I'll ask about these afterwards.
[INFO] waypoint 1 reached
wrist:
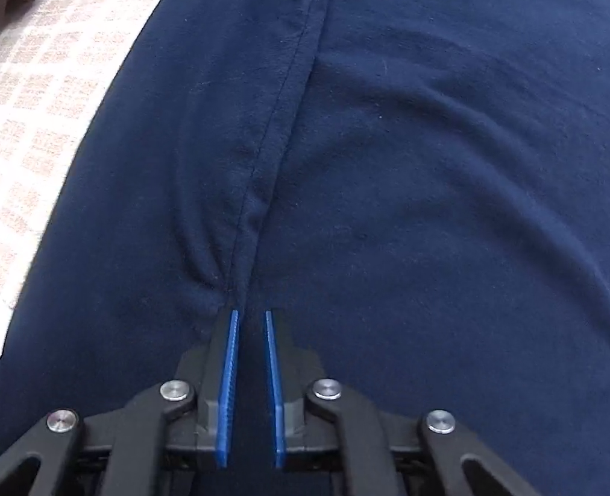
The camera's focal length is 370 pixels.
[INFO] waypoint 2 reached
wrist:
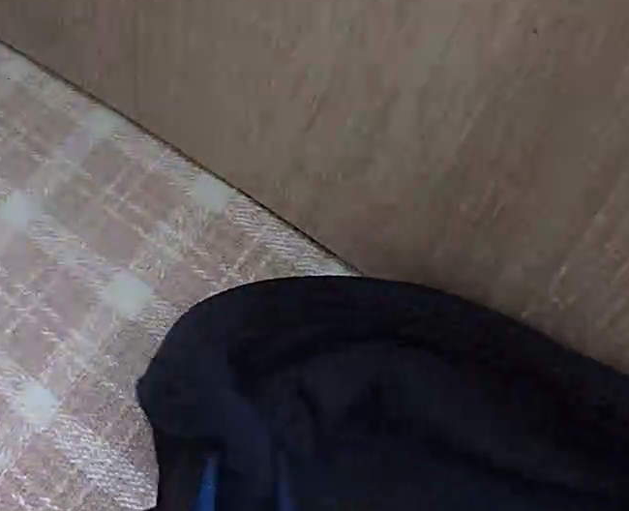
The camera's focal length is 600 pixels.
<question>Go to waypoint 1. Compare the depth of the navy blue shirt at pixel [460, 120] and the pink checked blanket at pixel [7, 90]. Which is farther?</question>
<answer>the pink checked blanket</answer>
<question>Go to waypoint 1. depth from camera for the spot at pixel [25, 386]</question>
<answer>0.128 m</answer>
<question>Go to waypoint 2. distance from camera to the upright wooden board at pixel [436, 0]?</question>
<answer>0.108 m</answer>
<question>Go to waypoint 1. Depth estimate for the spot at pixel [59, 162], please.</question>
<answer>0.184 m</answer>
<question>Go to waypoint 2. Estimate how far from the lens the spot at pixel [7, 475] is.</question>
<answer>0.124 m</answer>
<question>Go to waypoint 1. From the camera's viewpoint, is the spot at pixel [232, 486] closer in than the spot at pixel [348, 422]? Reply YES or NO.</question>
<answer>NO</answer>
